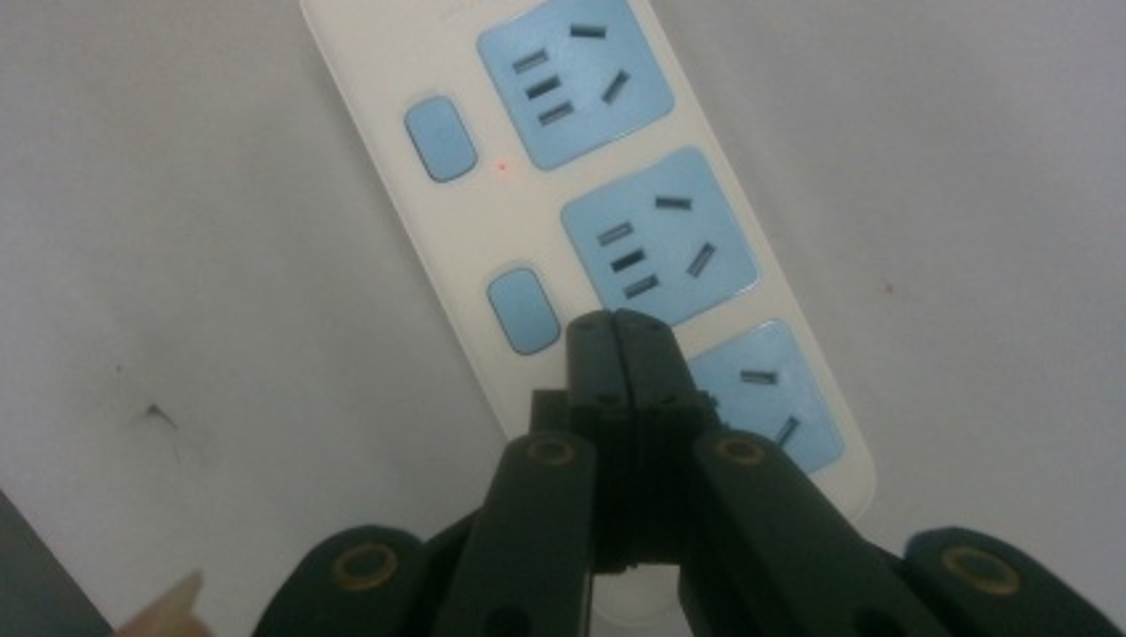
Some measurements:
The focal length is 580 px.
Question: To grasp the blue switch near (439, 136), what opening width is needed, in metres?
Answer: 0.010 m.

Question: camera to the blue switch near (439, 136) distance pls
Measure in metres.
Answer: 0.126 m.

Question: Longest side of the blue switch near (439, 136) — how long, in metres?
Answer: 0.017 m.

